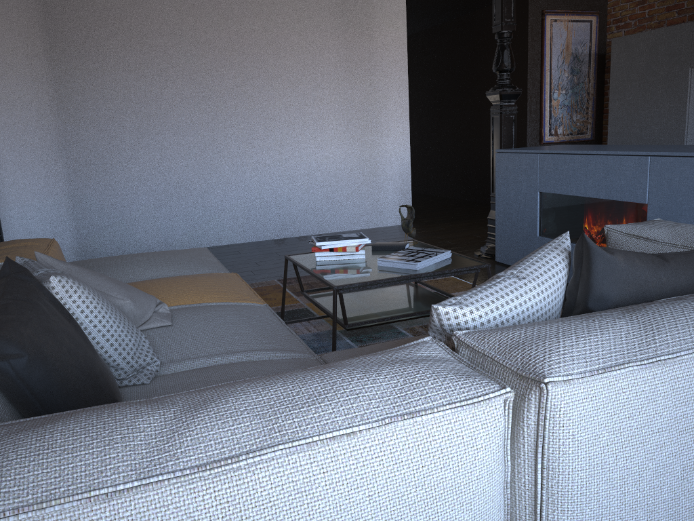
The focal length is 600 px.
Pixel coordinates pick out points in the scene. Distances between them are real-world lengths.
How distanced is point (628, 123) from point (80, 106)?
5.23 metres

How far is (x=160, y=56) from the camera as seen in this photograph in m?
5.39

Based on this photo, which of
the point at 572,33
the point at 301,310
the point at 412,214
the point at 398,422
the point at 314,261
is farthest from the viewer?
the point at 572,33

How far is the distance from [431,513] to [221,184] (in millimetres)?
5245

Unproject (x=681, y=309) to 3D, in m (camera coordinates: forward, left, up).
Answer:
(1.16, -0.64, -0.09)

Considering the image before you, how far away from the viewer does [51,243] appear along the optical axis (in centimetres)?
276

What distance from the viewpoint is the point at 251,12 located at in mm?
5601

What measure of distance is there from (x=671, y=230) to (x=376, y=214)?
4537 mm

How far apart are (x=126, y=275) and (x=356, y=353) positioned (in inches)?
65.8

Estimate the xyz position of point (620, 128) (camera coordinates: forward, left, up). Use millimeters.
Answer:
(6168, -2806, 1393)

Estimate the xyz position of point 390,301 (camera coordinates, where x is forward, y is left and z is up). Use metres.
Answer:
(2.97, -0.21, -0.18)

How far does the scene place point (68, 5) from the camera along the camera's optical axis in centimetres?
506

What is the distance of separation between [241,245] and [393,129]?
2018 millimetres

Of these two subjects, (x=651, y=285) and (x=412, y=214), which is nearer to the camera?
(x=651, y=285)

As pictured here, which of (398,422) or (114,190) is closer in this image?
(398,422)

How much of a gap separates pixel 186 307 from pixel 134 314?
1.26ft

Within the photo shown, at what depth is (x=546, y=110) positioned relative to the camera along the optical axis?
6.91 meters

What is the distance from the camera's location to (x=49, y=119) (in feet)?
17.0

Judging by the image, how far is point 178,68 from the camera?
5.46 meters

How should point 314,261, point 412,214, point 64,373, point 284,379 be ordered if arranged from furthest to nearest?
1. point 412,214
2. point 314,261
3. point 64,373
4. point 284,379

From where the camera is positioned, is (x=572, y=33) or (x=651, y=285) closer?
(x=651, y=285)

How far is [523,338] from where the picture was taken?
1031mm

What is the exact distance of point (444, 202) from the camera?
8271 mm
